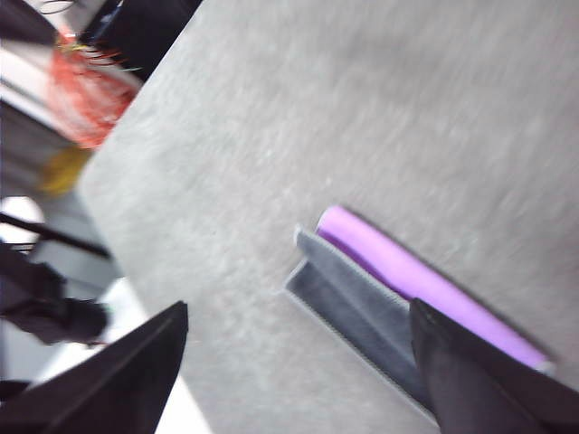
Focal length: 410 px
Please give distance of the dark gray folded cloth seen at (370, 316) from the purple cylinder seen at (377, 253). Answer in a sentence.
The distance of the dark gray folded cloth seen at (370, 316) from the purple cylinder seen at (377, 253) is about 62 mm.
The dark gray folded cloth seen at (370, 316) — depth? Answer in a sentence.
The distance from the camera to the dark gray folded cloth seen at (370, 316) is 375 mm.
